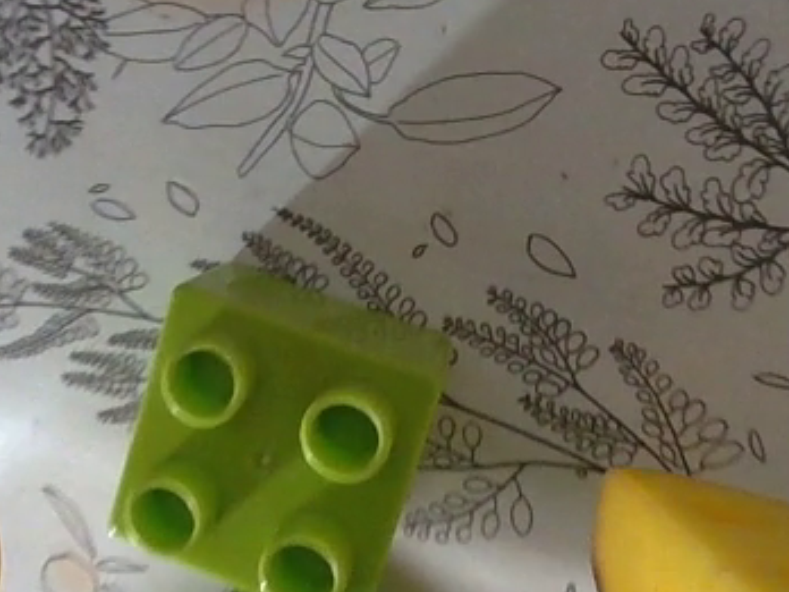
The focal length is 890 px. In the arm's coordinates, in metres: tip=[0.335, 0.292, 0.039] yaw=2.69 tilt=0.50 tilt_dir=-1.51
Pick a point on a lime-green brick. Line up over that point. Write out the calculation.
Lime-green brick: pixel (284, 477)
Where the gripper would land: (299, 515)
Gap right in the image ≈ -0.002 m
Gap up in the image ≈ 0.004 m
Image right, in the arm's axes = (cos(yaw), sin(yaw)) = (cos(2.69), sin(2.69)) = (-0.900, 0.436)
Image up, in the arm's axes = (-sin(yaw), cos(yaw)) = (-0.436, -0.900)
Move = gap right * image right + gap up * image up = -0.002 * (-0.900, 0.436) + 0.004 * (-0.436, -0.900) = (0.000, -0.004) m
Target = tip + move = (0.335, 0.292) + (0.000, -0.004) = (0.335, 0.288) m
Length of the move = sqrt(0.000^2 + (-0.004)^2) = 0.004 m
Already lined up (within 0.02 m)? 0.004 < 0.02, so yes
